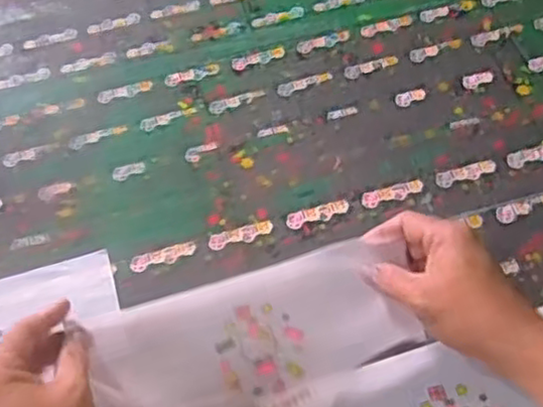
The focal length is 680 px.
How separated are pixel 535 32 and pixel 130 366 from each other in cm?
56.6

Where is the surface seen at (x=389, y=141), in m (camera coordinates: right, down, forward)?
(0.120, -0.066, 0.707)

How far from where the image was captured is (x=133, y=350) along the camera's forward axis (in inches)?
23.41

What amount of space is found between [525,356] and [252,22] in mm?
481

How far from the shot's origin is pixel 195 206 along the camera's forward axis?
26.57 inches

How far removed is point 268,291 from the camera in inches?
23.01

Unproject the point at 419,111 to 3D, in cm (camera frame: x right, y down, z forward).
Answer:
(15.6, -10.0, 72.5)

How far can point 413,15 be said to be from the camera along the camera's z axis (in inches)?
31.12

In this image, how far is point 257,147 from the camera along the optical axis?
0.71 meters

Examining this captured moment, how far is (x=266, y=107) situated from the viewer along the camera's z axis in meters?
0.73

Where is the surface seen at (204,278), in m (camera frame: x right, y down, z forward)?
(-0.064, 0.067, 0.640)

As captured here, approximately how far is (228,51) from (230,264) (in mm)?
261

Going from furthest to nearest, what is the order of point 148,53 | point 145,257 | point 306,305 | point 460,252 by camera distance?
point 148,53, point 145,257, point 306,305, point 460,252

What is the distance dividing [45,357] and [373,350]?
26.4 cm

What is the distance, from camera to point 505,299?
0.50 metres

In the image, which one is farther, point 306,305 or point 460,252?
point 306,305

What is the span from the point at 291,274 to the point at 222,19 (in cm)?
35.5

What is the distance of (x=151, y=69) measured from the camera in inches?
29.76

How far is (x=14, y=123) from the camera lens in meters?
0.73

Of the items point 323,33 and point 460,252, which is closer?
point 460,252

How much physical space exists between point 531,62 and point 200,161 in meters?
0.38

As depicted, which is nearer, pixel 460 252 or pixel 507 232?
pixel 460 252

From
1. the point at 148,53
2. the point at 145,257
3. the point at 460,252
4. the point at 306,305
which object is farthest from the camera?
the point at 148,53
